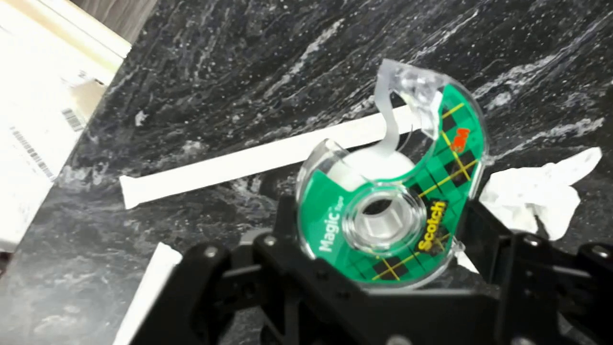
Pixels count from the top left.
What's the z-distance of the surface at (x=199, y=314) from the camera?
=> I'd say 0.086 metres.
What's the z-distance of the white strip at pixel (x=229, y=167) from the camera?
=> I'd say 0.254 metres.
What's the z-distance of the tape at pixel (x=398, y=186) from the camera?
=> I'd say 0.152 metres.
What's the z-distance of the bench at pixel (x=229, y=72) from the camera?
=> I'd say 0.231 metres.
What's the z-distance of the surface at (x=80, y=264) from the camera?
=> I'd say 0.286 metres.
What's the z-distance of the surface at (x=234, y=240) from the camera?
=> I'd say 0.285 metres.
